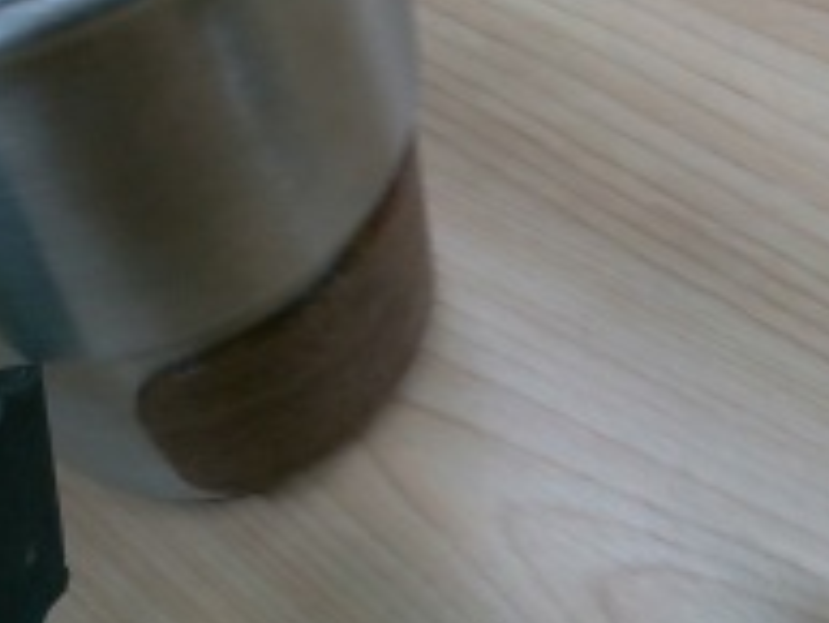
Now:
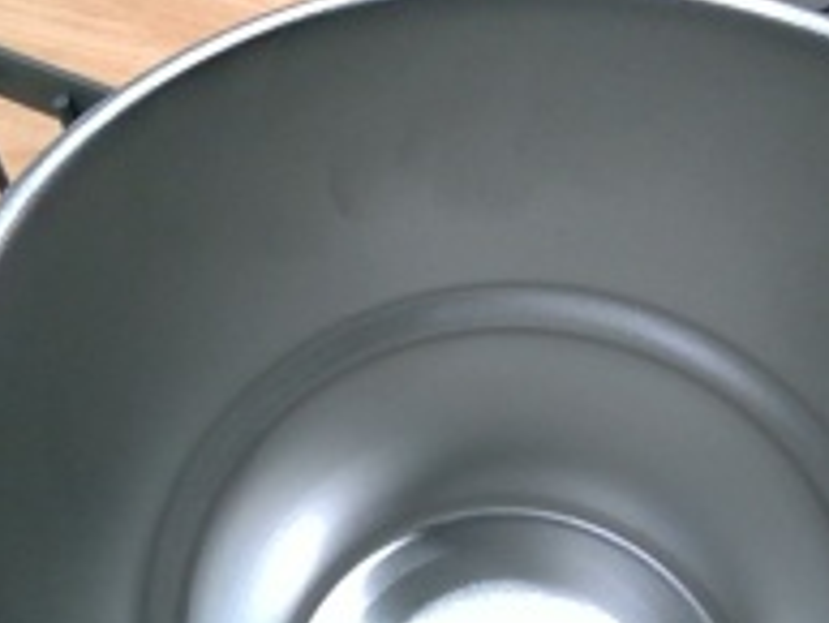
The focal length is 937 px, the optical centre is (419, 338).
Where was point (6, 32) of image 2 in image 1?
out of view
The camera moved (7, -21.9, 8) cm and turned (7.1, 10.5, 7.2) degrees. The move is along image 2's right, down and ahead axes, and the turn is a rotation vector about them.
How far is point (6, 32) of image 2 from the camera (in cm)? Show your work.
Same point in image 1: out of view, so can't triangulate
Depth ~ 33.9 cm
